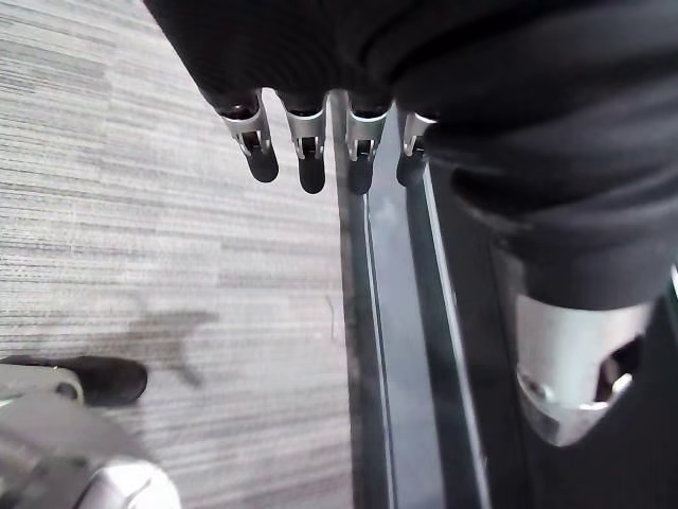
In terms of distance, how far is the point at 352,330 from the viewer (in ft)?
2.285

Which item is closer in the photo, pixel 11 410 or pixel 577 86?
pixel 577 86

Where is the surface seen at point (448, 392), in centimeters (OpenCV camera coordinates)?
(18.4, 23.7, 59.9)

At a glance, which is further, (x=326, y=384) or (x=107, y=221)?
(x=326, y=384)

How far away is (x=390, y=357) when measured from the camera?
0.564m

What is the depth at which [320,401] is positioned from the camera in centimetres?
62.5

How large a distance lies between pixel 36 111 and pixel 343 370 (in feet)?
2.324

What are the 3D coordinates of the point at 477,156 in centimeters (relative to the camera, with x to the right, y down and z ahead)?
(2.5, -2.1, 6.2)

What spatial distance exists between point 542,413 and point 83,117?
763mm

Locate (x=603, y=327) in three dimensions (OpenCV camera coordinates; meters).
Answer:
(0.054, 0.013, 0.069)

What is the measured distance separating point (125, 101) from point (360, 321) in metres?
0.617

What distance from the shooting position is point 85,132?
559mm

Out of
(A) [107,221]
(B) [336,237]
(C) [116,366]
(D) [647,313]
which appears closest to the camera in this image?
(D) [647,313]

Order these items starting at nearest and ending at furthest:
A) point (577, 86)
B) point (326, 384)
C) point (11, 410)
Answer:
point (577, 86), point (11, 410), point (326, 384)

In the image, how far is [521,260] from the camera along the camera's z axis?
0.071 m

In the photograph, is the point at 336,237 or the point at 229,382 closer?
the point at 229,382

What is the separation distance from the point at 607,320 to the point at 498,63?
0.056 metres

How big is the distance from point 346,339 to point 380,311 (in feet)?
0.462

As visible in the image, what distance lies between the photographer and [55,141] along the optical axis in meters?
0.535

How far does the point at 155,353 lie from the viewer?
0.524 metres

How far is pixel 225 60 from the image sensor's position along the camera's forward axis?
0.077 metres

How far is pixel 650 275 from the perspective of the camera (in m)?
0.062
